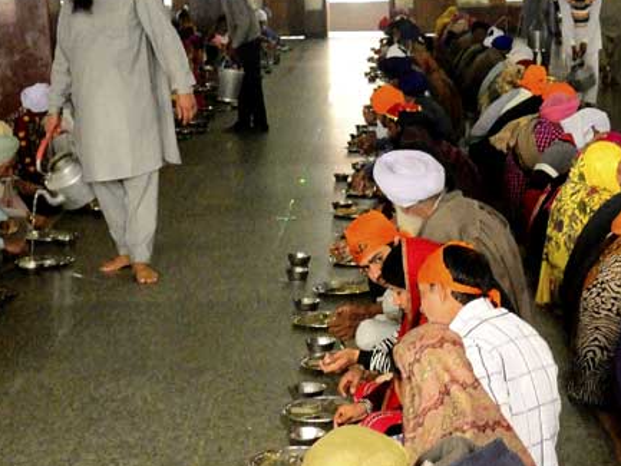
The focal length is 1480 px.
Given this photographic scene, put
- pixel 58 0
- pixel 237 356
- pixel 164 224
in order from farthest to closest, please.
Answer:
pixel 58 0, pixel 164 224, pixel 237 356

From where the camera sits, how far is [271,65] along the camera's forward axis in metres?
19.4

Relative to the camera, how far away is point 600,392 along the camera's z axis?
457 cm

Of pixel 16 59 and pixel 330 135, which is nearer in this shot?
pixel 16 59

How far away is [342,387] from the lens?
4.46 metres

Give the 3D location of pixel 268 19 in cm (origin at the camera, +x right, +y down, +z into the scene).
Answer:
(-68, -355, 2481)

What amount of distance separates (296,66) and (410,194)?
1447 centimetres

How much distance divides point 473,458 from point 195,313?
12.2ft

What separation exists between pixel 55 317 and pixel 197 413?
1.44 metres

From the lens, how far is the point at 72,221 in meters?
8.08

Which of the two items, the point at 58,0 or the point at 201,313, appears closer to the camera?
the point at 201,313

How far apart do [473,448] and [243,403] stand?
2.43 m

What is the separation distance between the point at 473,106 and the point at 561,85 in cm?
381

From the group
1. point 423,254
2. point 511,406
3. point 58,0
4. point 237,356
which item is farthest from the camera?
point 58,0

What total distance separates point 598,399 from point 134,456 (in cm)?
143

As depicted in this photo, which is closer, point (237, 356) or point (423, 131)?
point (237, 356)

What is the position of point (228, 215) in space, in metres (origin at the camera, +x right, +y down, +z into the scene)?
(-0.45, -0.10, 8.30)

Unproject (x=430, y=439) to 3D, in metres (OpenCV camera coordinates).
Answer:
(0.25, 0.44, 3.10)

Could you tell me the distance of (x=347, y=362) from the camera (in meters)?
4.77

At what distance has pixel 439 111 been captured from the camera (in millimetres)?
7840

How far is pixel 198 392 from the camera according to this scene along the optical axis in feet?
16.5

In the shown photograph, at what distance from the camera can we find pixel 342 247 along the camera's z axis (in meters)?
6.62

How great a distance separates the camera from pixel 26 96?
850cm
